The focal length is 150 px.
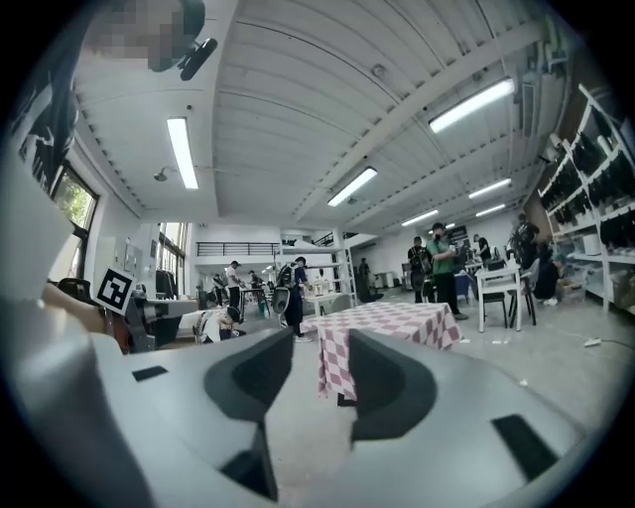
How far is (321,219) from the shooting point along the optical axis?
4641 mm

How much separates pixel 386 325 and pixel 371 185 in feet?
10.50

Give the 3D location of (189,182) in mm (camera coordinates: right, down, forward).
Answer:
(-1906, -1077, 1613)

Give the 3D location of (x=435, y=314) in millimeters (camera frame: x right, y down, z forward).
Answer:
(631, 319, 673)

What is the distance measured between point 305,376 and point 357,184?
286.5 cm

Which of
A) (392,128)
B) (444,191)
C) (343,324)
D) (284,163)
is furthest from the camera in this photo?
(444,191)

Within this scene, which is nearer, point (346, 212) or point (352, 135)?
point (352, 135)

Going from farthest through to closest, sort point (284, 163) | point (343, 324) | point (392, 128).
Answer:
point (284, 163), point (392, 128), point (343, 324)

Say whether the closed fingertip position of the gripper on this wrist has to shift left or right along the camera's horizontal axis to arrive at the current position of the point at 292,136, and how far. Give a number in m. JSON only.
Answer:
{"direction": "left", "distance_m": 0.381}

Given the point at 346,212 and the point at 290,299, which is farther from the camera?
the point at 346,212

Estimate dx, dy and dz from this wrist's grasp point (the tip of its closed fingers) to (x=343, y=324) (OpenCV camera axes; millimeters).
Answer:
(142, 346, 709)

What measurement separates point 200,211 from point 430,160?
5096mm

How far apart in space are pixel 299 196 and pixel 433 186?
341.1 cm

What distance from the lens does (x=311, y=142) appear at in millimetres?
1852

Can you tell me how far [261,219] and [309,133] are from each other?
264.1cm

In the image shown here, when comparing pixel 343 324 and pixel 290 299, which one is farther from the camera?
pixel 290 299

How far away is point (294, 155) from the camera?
6.757 feet

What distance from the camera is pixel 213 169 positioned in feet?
5.72

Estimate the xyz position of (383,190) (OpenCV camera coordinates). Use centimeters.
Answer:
(154.5, -160.3, 333.1)

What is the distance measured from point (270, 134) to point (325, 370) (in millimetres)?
2563

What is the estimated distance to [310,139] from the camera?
5.907 feet

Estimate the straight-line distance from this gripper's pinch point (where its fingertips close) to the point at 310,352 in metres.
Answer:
2.36

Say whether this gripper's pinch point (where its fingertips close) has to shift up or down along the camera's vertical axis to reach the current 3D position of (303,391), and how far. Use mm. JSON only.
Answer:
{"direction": "down", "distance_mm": 1259}

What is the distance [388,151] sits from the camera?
6.854 feet

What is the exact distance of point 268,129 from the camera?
1527 mm

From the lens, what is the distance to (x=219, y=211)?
125.63 inches

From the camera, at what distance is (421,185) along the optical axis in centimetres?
294.2
